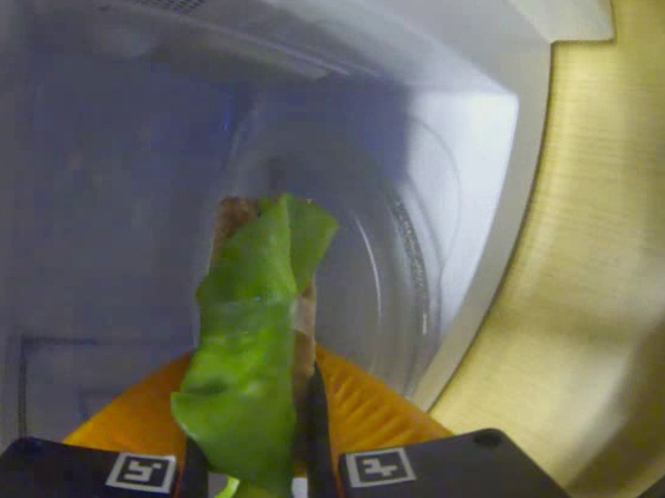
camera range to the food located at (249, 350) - 103 millimeters.
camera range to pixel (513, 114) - 132 millimeters.
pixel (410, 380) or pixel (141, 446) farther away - Pixel (410, 380).
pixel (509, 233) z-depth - 158 millimeters.
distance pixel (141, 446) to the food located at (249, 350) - 42 millimeters.
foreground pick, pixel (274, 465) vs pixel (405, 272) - Pixel (274, 465).
